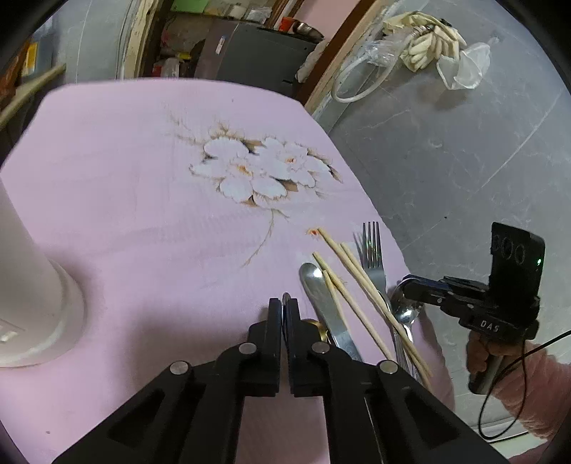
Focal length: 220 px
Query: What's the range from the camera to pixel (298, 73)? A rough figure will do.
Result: 88 centimetres
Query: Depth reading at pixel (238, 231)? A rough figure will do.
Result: 16 centimetres
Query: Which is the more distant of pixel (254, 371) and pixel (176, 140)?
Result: pixel (176, 140)
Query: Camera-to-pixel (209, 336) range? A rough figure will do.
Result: 12 centimetres
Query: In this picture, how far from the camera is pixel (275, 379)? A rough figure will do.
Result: 7 centimetres
